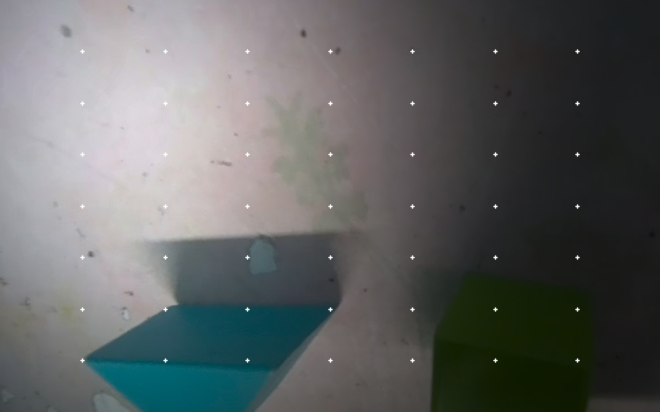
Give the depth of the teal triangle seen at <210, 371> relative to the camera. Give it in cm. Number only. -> 10.8
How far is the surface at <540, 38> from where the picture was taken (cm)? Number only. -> 8.3
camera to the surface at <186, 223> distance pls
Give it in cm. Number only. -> 14.0
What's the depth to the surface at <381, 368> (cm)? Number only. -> 12.2
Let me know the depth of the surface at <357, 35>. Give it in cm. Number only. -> 10.1
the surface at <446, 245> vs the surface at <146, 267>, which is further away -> surface at <146, 267>
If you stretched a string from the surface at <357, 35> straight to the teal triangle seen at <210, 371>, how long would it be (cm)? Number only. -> 7.8
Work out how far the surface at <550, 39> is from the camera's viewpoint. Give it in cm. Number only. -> 8.2
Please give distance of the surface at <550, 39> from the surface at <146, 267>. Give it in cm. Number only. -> 13.1
